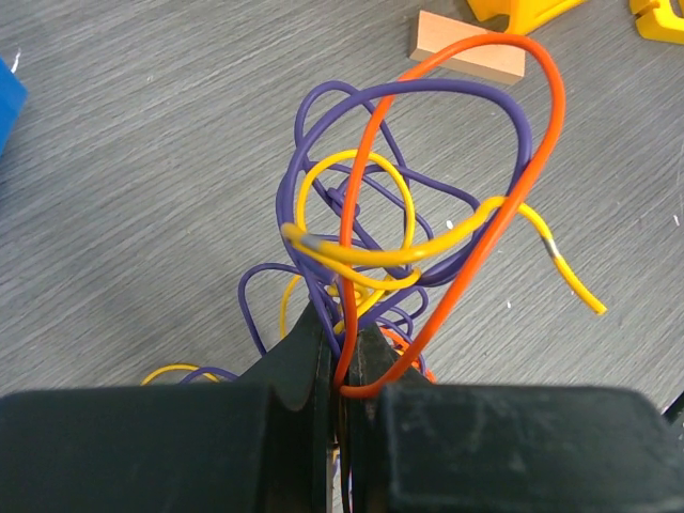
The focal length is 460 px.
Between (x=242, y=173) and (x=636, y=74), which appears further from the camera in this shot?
(x=636, y=74)

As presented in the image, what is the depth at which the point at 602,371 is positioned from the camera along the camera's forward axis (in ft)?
0.972

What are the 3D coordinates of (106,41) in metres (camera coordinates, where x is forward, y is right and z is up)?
(0.238, -0.121, 0.110)

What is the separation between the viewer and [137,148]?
0.773ft

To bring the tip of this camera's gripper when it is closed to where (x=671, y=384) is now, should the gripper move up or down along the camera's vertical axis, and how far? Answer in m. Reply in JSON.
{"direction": "down", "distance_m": 0.070}

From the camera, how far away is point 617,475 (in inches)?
1.19

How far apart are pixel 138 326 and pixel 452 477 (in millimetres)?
223

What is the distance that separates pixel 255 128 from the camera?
0.253 m

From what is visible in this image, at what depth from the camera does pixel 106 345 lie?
0.222 metres

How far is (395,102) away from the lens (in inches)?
10.95

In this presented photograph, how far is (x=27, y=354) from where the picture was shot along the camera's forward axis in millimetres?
212

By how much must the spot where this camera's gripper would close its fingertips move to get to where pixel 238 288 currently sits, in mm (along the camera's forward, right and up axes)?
(91, -54, 2)

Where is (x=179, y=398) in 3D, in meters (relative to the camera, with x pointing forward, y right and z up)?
(0.034, -0.012, -0.011)

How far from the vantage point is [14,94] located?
19.4 cm

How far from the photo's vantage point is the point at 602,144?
318mm

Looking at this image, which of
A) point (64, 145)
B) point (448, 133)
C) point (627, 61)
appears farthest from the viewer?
point (627, 61)

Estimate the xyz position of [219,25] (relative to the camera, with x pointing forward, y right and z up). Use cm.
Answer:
(25.5, -6.7, 12.7)

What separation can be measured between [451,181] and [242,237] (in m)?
0.131

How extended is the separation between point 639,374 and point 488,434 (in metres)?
0.339

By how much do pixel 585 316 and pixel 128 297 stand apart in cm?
27.3

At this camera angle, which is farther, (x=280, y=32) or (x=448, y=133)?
(x=448, y=133)

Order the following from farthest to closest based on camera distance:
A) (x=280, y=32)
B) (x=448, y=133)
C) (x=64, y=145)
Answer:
1. (x=448, y=133)
2. (x=280, y=32)
3. (x=64, y=145)

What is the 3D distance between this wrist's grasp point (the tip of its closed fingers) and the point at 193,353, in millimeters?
115

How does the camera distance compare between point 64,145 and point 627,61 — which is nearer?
point 64,145

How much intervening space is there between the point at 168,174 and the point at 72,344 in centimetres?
9.4

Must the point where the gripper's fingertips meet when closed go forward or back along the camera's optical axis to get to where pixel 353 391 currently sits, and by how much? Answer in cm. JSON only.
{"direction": "back", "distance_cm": 6.6}

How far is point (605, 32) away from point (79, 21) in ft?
1.127
